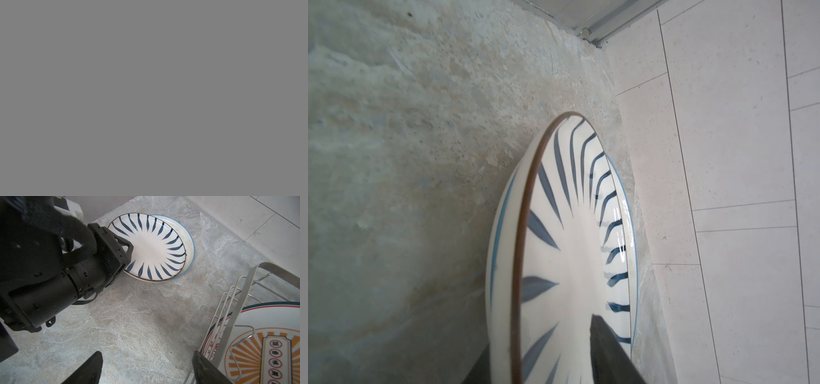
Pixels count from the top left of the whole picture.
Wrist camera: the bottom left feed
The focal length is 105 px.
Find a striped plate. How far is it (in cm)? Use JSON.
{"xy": [151, 244], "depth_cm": 29.2}
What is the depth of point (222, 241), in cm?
32.8
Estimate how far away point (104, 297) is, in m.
0.255
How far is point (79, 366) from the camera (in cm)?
21.2
